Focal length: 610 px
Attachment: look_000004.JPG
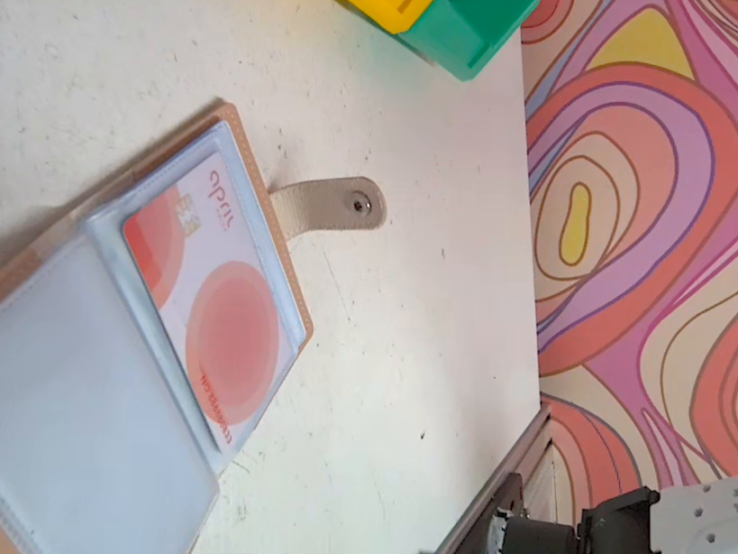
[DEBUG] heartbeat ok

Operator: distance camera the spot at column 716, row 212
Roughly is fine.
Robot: Seen from the camera, the spot at column 716, row 212 lies at a depth of 70 centimetres.
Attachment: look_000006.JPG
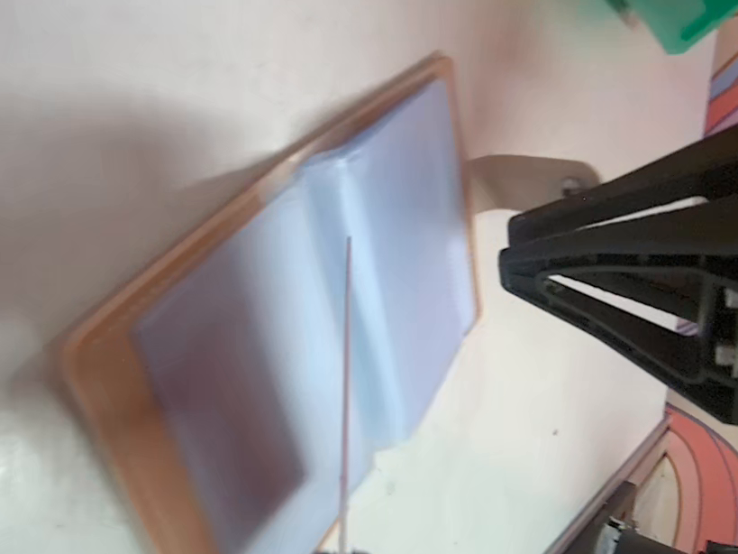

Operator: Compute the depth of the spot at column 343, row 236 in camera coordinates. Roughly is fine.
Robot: The spot at column 343, row 236 lies at roughly 16 centimetres from the camera.
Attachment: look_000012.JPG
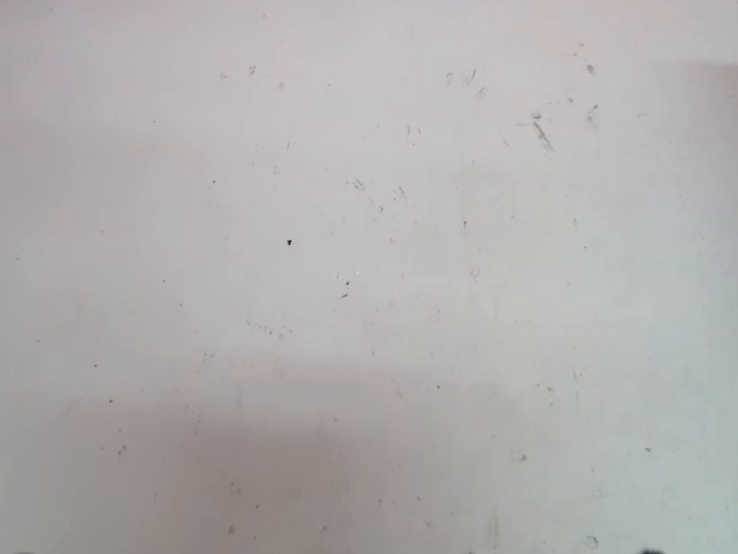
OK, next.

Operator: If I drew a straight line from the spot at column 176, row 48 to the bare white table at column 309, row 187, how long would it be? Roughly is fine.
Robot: The 3D distance between the spot at column 176, row 48 and the bare white table at column 309, row 187 comes to 11 centimetres.
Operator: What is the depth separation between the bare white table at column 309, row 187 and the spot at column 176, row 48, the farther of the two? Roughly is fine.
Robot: The spot at column 176, row 48 is farther from the camera than the bare white table at column 309, row 187 by 4 centimetres.
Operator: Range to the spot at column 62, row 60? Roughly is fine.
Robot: Along the camera's viewing axis, the spot at column 62, row 60 is 29 centimetres out.
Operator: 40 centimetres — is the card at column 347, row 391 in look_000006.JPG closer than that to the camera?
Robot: yes
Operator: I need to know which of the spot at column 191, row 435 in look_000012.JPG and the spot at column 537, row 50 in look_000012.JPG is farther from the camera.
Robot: Comparing the spot at column 191, row 435 in look_000012.JPG with the spot at column 537, row 50 in look_000012.JPG, the object at greater depth is the spot at column 537, row 50 in look_000012.JPG.
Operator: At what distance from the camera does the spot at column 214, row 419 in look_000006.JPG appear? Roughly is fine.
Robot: Measured from the camera, the spot at column 214, row 419 in look_000006.JPG is 14 centimetres away.
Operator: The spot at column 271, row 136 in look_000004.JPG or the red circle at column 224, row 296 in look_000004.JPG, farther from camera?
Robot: Comparing how far the spot at column 271, row 136 in look_000004.JPG and the red circle at column 224, row 296 in look_000004.JPG are from the camera, the farther is the spot at column 271, row 136 in look_000004.JPG.
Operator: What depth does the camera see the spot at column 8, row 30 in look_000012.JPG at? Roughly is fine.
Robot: Seen from the camera, the spot at column 8, row 30 in look_000012.JPG lies at a depth of 30 centimetres.
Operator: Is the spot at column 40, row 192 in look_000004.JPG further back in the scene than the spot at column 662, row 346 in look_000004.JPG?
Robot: no
